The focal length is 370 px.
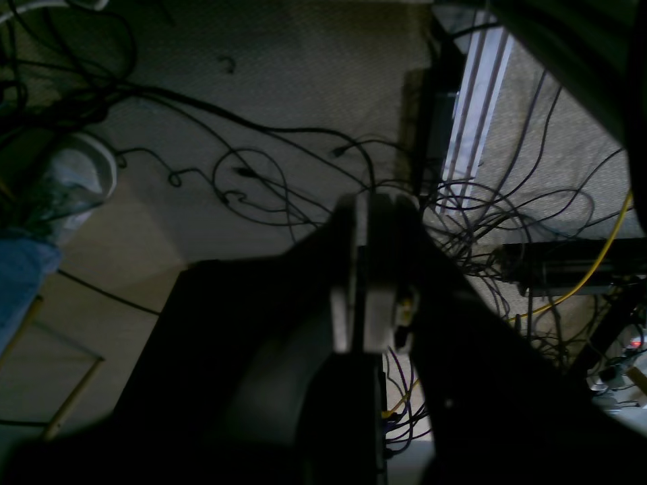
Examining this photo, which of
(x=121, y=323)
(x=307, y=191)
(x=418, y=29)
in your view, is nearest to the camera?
(x=418, y=29)

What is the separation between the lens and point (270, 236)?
2.799ft

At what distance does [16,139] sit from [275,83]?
502 mm

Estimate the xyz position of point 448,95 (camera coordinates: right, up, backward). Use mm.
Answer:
(205, 240, -580)

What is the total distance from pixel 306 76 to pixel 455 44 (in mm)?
239

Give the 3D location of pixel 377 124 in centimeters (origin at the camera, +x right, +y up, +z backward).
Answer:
(9.7, 21.0, -64.4)

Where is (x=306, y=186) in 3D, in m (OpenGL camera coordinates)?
(-0.031, 0.113, -0.747)

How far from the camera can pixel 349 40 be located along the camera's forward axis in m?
0.563

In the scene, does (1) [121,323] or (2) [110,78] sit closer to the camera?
(2) [110,78]

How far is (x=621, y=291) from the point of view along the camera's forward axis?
82.0cm

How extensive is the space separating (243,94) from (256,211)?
246mm

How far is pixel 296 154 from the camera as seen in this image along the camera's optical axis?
70.4cm

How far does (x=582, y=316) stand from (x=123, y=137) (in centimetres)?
116.6

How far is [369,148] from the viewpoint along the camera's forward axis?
67.3cm

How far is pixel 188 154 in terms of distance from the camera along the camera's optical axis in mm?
744

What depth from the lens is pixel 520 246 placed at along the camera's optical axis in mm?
797

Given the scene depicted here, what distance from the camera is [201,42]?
0.606 metres

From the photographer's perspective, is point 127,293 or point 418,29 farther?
point 127,293

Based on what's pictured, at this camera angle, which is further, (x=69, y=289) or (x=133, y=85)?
(x=69, y=289)

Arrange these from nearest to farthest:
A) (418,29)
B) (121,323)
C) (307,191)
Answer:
1. (418,29)
2. (307,191)
3. (121,323)

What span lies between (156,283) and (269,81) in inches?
26.21

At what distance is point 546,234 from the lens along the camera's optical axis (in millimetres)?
764

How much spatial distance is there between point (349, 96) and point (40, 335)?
119.7 cm
